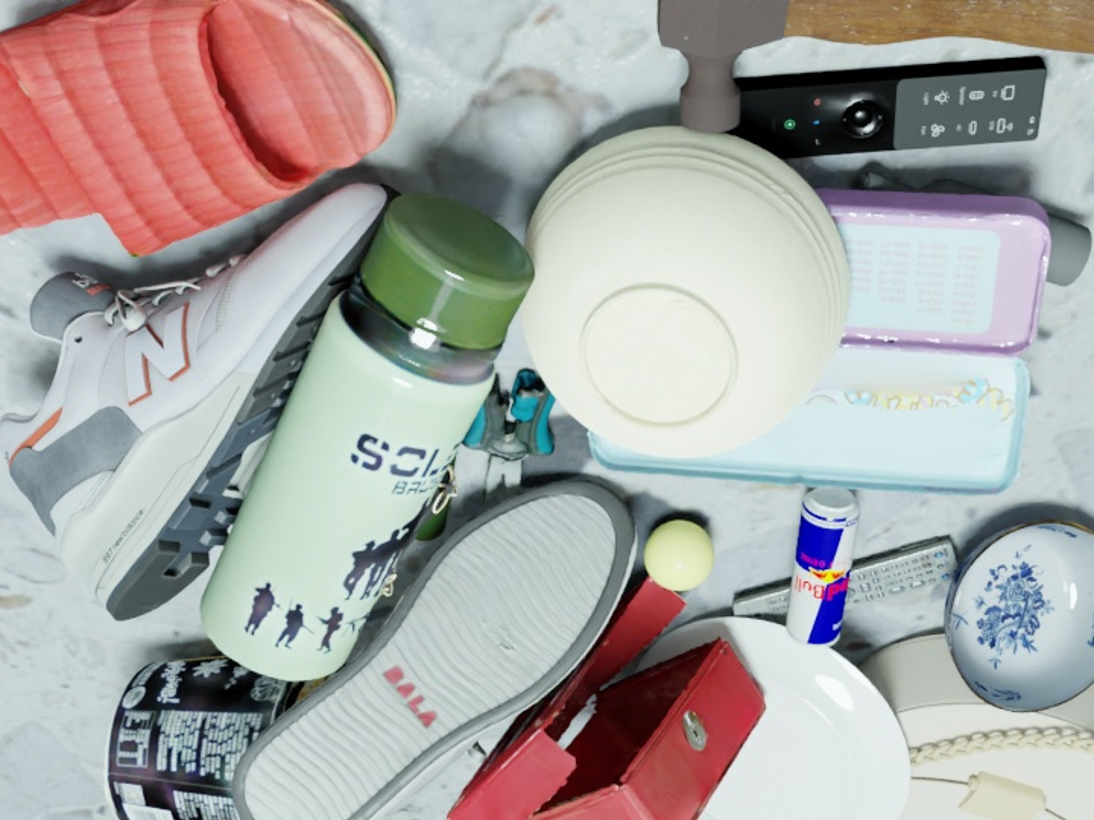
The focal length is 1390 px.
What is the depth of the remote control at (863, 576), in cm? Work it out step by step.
Edge pixels: (733, 614), (957, 554)
True size across the view ≈ 13.9 cm
Size in the image = √((957 - 733)² + (614 - 554)²) = 232 px
Depth = focal length · true size / size in the image = 1390 · 13.9 / 232 = 83.3 cm
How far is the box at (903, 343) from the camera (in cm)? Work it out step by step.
Edge pixels: (588, 436), (1020, 456)
True size across the view ≈ 20.4 cm
Size in the image = √((1020 - 588)² + (456 - 436)²) = 432 px
Depth = focal length · true size / size in the image = 1390 · 20.4 / 432 = 65.6 cm
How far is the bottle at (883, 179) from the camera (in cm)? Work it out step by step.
Edge pixels: (866, 164), (1084, 270)
True size across the view ≈ 11.2 cm
Size in the image = √((1084 - 866)² + (270 - 164)²) = 242 px
Depth = focal length · true size / size in the image = 1390 · 11.2 / 242 = 64.3 cm
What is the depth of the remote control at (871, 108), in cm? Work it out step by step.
Edge pixels: (740, 118), (1044, 95)
True size across the view ≈ 13.4 cm
Size in the image = √((1044 - 740)² + (118 - 95)²) = 305 px
Depth = focal length · true size / size in the image = 1390 · 13.4 / 305 = 61.1 cm
